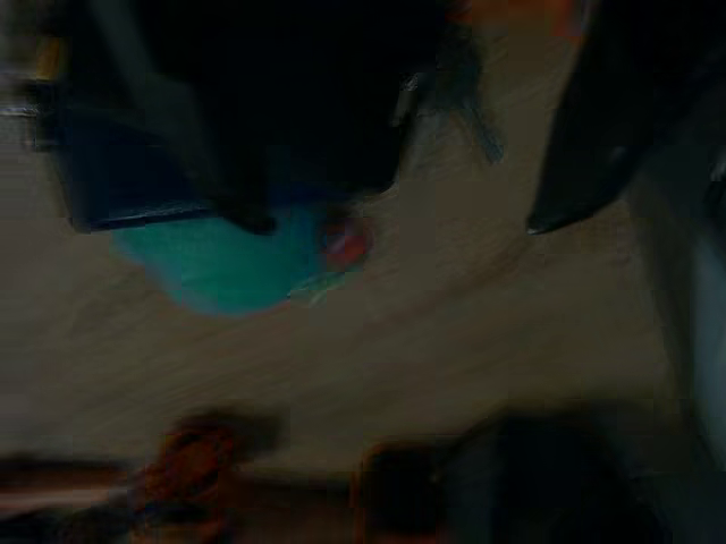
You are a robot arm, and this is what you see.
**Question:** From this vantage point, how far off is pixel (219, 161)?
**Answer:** 8.1 centimetres

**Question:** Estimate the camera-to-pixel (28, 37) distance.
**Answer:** 11.6 centimetres

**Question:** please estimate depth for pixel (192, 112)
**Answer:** 6.9 centimetres

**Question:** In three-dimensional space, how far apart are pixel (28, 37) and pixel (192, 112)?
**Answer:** 8.6 centimetres

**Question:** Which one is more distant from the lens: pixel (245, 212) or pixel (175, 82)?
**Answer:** Pixel (245, 212)

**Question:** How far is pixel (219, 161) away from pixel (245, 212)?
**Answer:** 2.0 centimetres

